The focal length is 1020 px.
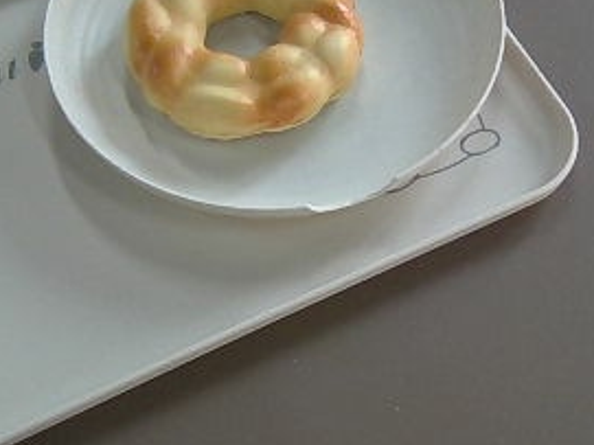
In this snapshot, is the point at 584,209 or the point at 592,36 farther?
the point at 592,36

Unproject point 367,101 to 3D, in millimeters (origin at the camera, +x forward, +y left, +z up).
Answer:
(450, -31, 53)

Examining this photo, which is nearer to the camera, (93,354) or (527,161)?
(93,354)

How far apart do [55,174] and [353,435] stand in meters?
0.172

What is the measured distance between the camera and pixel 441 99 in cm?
44.3

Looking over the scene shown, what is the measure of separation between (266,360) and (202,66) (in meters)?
0.127

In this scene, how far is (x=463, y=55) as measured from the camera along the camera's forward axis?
451mm

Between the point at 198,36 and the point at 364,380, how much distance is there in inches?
6.65

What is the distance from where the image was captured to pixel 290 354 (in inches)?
15.70

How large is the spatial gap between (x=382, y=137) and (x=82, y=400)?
163mm

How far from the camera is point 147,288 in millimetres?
416

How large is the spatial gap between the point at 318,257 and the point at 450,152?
7.6 cm

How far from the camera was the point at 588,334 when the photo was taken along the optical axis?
392mm

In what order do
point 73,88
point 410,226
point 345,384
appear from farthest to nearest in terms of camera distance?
point 73,88
point 410,226
point 345,384

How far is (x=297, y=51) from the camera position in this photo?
0.437 m

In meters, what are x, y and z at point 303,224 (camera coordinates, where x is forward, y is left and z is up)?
(0.426, -0.003, -0.001)

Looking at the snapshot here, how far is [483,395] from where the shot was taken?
38.3 cm

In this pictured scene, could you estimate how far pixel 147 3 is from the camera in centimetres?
45.7

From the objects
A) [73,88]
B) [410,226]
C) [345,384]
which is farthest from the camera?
[73,88]

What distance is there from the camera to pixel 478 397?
0.383m

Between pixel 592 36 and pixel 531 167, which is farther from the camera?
pixel 592 36

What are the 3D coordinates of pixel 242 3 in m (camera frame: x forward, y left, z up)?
(0.470, 0.024, 0.098)

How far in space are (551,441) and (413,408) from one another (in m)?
0.053
